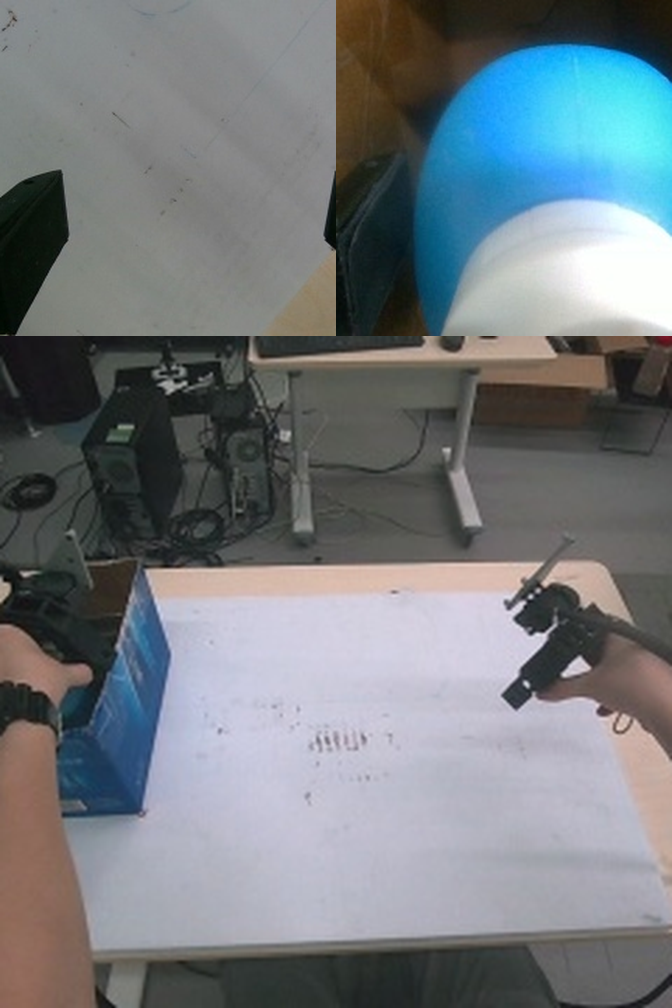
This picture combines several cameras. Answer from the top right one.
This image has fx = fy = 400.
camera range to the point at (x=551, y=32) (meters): 0.207
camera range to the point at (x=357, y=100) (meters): 0.102
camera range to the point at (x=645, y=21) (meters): 0.157
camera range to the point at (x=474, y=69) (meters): 0.215
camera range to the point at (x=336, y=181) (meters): 0.080
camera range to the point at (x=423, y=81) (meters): 0.157
